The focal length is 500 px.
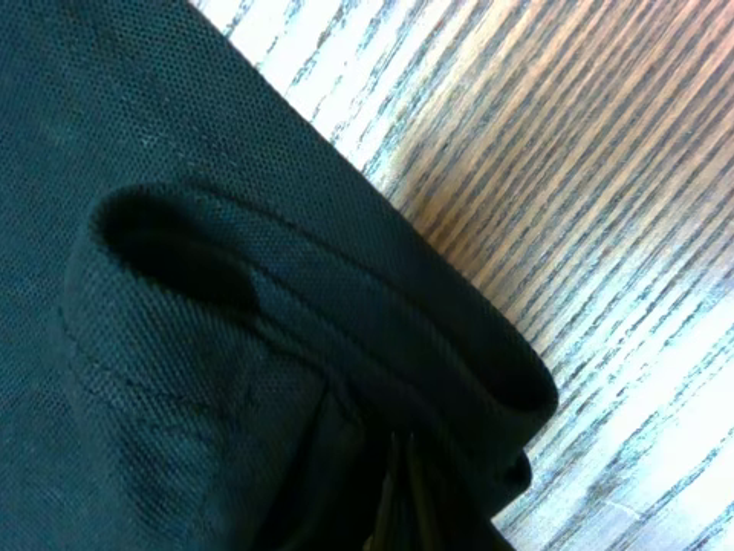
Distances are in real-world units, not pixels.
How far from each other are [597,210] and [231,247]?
6.6 cm

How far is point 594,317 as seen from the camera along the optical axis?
8.7 centimetres

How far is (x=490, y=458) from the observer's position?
9.4 centimetres

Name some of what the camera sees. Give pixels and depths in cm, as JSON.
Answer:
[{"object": "shirt", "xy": [147, 182], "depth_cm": 9.4}]

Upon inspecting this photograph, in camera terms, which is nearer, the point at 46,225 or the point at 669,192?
the point at 669,192

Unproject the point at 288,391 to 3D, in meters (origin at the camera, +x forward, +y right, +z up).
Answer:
(0.097, -0.015, -0.022)

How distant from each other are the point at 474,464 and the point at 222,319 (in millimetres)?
56

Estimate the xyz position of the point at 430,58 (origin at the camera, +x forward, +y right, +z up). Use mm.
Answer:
(82, 11, 36)

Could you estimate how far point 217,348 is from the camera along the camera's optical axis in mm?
94

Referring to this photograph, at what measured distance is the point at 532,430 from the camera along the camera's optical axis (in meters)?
0.092

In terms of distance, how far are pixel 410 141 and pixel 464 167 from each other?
0.034 feet

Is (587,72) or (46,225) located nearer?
(587,72)

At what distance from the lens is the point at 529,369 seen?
9.1cm

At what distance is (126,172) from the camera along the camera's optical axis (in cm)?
9.4

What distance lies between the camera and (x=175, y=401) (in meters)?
0.092

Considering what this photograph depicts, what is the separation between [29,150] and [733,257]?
12.9 cm

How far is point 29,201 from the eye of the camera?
10.0 centimetres
